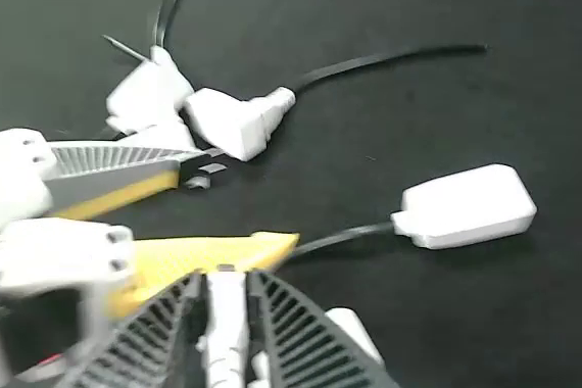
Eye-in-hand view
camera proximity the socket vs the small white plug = small white plug
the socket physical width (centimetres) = 3.4
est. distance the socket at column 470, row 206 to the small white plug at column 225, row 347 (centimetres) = 15.6
